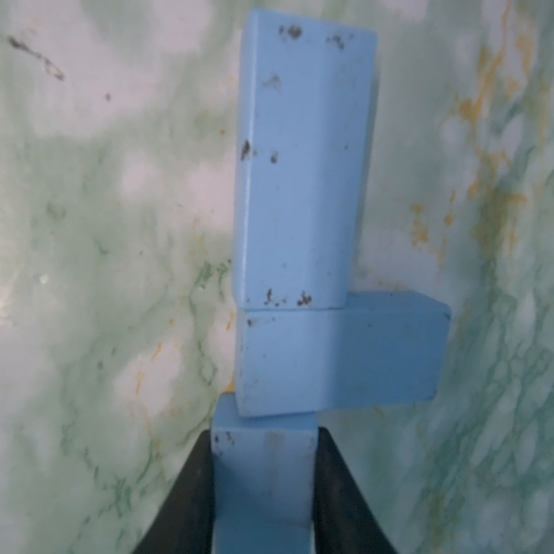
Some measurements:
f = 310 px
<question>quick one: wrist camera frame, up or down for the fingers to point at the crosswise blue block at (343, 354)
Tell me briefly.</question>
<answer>Up, as the camera sees it.</answer>
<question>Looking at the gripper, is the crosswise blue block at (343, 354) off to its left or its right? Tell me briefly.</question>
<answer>I'd say right.</answer>
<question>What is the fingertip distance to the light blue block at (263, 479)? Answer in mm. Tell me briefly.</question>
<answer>That's about 11 mm.</answer>
